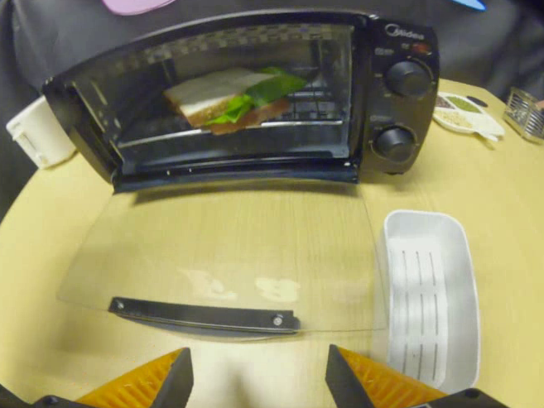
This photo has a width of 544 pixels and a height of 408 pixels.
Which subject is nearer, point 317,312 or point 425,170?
point 317,312

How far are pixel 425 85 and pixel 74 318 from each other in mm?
382

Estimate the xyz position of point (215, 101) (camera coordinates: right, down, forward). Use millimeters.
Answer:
(-47, -104, 217)

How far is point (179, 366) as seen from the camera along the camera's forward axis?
0.10 metres

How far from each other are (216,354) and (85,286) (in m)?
0.17

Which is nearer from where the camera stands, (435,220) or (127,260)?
(435,220)

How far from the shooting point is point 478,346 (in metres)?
0.11

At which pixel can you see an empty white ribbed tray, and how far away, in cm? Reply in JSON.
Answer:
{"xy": [433, 303], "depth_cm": 16.6}

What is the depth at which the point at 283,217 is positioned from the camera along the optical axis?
0.834ft

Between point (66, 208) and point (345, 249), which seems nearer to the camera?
point (345, 249)

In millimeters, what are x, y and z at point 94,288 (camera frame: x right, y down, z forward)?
(-176, 88, 214)

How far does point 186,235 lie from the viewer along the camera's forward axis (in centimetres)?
25.1

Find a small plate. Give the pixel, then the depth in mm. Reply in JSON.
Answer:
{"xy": [467, 114], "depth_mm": 366}

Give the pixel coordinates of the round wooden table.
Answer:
(519, 212)

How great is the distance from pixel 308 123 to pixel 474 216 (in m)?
0.20

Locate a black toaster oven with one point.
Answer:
[387,46]

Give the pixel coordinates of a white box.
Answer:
(40, 133)

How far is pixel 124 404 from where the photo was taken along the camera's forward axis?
0.204 ft

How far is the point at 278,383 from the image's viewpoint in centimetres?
14.1

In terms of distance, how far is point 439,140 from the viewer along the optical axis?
0.33 m

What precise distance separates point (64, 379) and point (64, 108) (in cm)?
29.4

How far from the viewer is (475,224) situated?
0.22 meters

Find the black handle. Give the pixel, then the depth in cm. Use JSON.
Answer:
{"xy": [204, 316], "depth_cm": 17.3}
